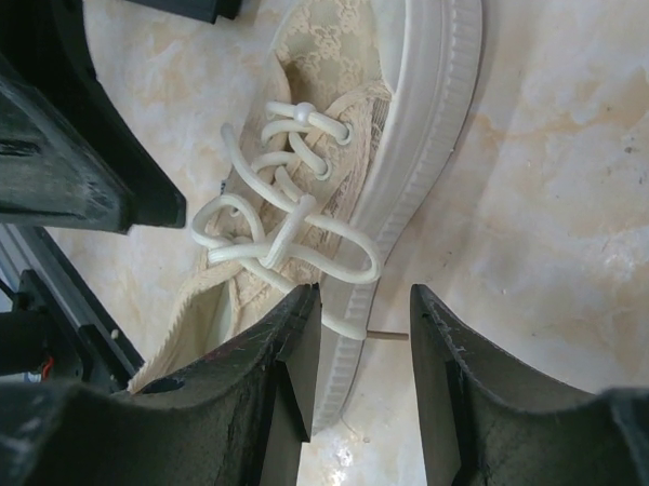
To keep a tool well away from the light cream canvas sneaker seen at (341, 150), on which side of the ribbed sole seen at (461, 8) should it wait, left or right in the image? -> Right.
If the light cream canvas sneaker seen at (341, 150) slid into the ribbed sole seen at (461, 8), which way would the ribbed sole seen at (461, 8) get knocked from the camera's view, left or right? -> Right.
If detections are sorted by top-left-origin y in descending order, which comes first, the light cream canvas sneaker seen at (341, 150) or the ribbed sole seen at (461, 8)? -> The light cream canvas sneaker.
